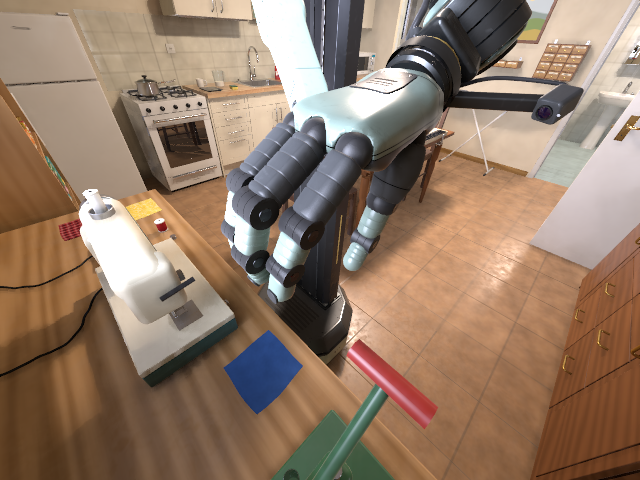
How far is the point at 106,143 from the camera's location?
84.01 inches

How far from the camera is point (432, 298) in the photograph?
5.806ft

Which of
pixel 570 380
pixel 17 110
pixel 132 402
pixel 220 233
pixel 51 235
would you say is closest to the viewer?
pixel 132 402

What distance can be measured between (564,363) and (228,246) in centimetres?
222.1

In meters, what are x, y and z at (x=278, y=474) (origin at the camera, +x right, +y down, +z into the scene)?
(-0.073, 0.414, 0.446)

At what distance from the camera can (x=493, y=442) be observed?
114.6 cm

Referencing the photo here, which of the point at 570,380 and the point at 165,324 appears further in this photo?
the point at 570,380

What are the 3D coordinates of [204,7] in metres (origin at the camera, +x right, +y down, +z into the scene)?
(-1.096, -2.206, 2.399)

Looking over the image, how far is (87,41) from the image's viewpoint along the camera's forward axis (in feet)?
7.230

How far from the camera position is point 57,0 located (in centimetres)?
200.2

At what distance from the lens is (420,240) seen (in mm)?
2272

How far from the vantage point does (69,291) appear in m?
0.766

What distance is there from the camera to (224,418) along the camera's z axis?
52.9cm

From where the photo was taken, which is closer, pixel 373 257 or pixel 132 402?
pixel 132 402

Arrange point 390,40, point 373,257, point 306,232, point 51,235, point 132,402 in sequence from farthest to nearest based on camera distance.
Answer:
point 390,40 → point 373,257 → point 51,235 → point 132,402 → point 306,232

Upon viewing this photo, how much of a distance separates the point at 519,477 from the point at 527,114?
3739 millimetres

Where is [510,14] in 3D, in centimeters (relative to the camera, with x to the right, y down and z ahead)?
(15.5, -18.3, 20.5)

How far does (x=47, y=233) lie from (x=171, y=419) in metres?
0.952

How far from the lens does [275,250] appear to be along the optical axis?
0.155 m

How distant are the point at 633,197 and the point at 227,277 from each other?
2621 millimetres

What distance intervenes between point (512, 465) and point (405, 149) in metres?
1.573

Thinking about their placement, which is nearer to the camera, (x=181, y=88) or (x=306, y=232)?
(x=306, y=232)

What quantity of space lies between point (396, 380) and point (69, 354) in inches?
31.45
